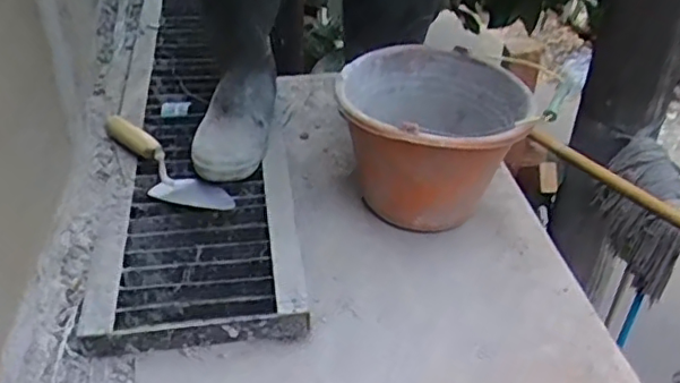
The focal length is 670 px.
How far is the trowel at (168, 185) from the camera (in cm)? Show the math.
Endpoints: (107, 118), (231, 209)
Physical size ≈ 22.9 cm
Size in the image = √((231 − 107)² + (209 − 118)²) = 154 px
Distance = focal length × physical size / size in the image = 670 × 22.9 / 154 = 99.6 cm
